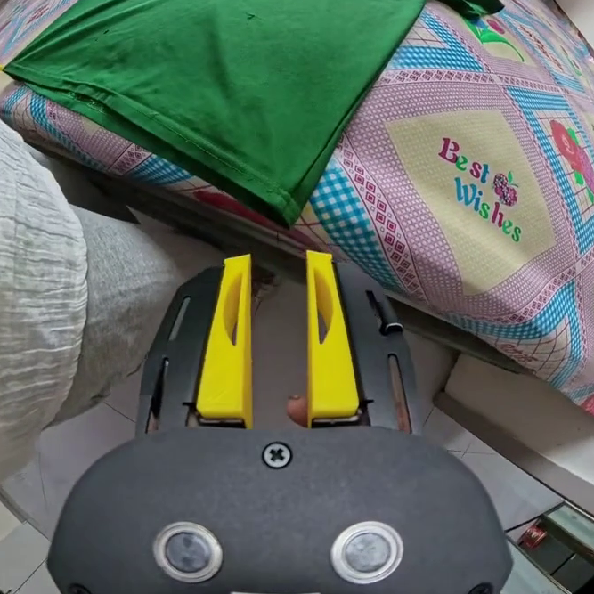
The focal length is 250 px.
Q1. what is distance of the point at (334, 215) to the camera
I need it in centimeters. Number only.
A1. 19.0

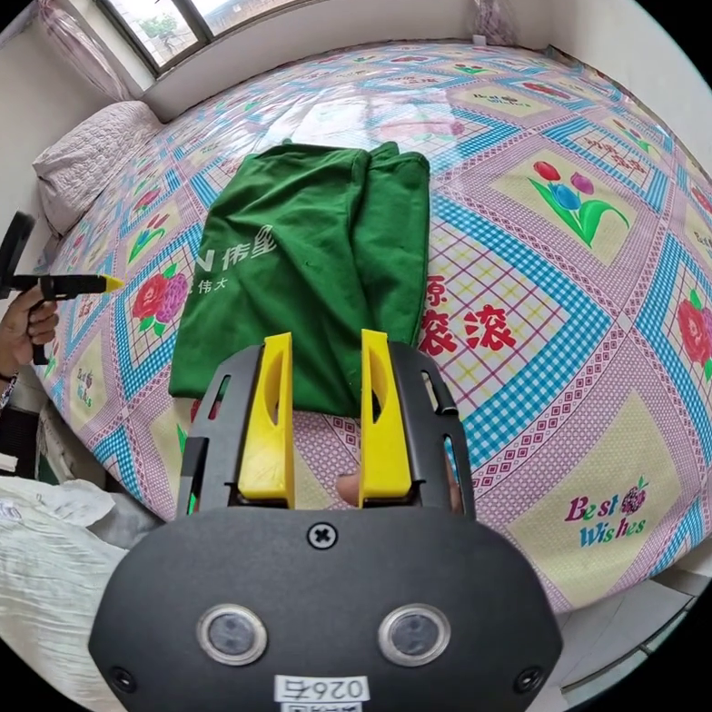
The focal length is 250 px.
Q2. what is distance of the point at (538, 332) to the camera
I need it in centimeters. Number only.
A2. 20.6

